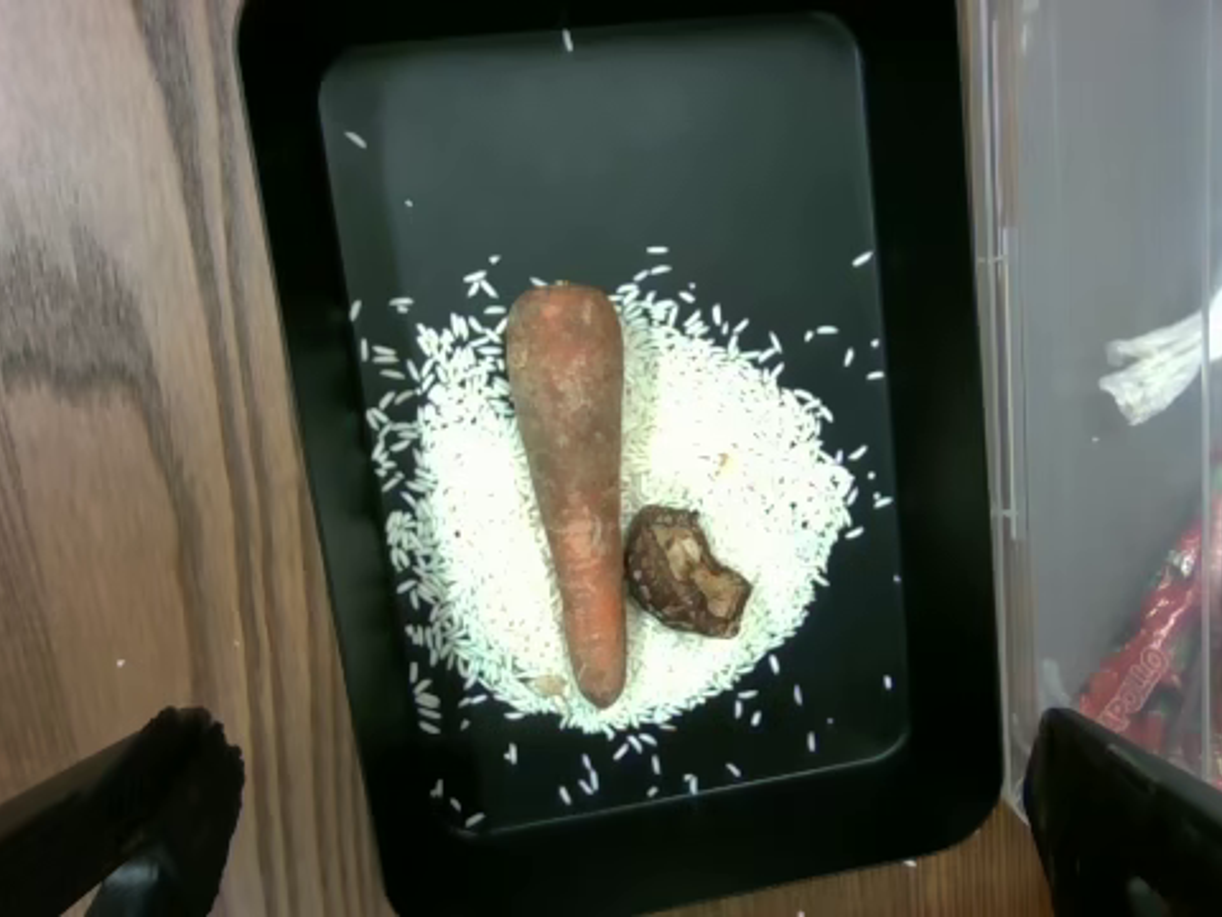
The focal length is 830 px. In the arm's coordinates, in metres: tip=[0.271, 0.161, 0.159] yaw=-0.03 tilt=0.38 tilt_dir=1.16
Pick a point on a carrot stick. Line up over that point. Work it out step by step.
Carrot stick: at (576, 459)
Going straight down, the gripper lands at: (555, 528)
Error right in the image ≈ 0.005 m
Error up in the image ≈ 0.020 m
Image right, in the arm's axes = (cos(yaw), sin(yaw)) = (cos(-0.03), sin(-0.03)) = (1.000, -0.030)
Image up, in the arm's axes = (-sin(yaw), cos(yaw)) = (0.030, 1.000)
Move = error right × image right + error up × image up = 0.005 × (1.000, -0.030) + 0.020 × (0.030, 1.000) = (0.006, 0.020) m
New position = tip + move = (0.271, 0.161) + (0.006, 0.020) = (0.277, 0.181) m
Distance to move = √(0.006² + 0.020²) = 0.021 m
Lined up already (within 0.02 m)? 0.021 ≥ 0.02, so no
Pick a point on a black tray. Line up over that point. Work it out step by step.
Black tray: at (301, 383)
Going straight down, the gripper lands at: (555, 528)
Error right in the image ≈ -0.071 m
Error up in the image ≈ 0.040 m
Image right, in the arm's axes = (cos(yaw), sin(yaw)) = (cos(-0.03), sin(-0.03)) = (1.000, -0.030)
Image up, in the arm's axes = (-sin(yaw), cos(yaw)) = (0.030, 1.000)
Move = error right × image right + error up × image up = -0.071 × (1.000, -0.030) + 0.040 × (0.030, 1.000) = (-0.070, 0.042) m
New position = tip + move = (0.271, 0.161) + (-0.070, 0.042) = (0.201, 0.203) m
Distance to move = √((-0.070)² + 0.042²) = 0.082 m
Lined up already (within 0.02 m)? 0.082 ≥ 0.02, so no
